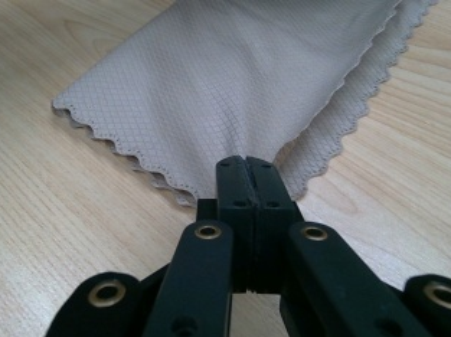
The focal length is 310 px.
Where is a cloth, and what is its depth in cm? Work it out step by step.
Position in the image: (245, 77)
Opposite edges: (54, 102), (365, 102)
Apparent size = 365 - 54 = 311 px
Real size ~ 14.9 cm
Distance from the camera = focal length * real size / apparent size = 310 * 14.9 / 311 = 14.9 cm
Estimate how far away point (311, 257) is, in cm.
6.4
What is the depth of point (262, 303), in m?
0.11
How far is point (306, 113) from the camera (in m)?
0.14
